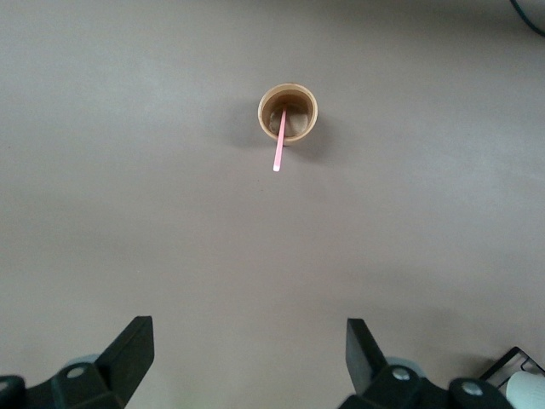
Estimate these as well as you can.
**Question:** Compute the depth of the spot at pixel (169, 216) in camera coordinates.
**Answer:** around 0.615 m

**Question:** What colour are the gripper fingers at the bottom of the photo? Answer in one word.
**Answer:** Black

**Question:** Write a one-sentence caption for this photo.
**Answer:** Two dark gripper fingers reach towards a small round container on a plain surface.

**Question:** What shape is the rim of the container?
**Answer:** Round, like a circle

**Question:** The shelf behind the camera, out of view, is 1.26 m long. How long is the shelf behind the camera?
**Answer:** 1.26 m

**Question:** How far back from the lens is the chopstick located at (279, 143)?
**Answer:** around 0.446 m

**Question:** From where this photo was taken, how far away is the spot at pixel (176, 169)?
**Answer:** around 0.603 m

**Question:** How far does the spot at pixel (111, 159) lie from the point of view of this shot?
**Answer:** around 0.605 m

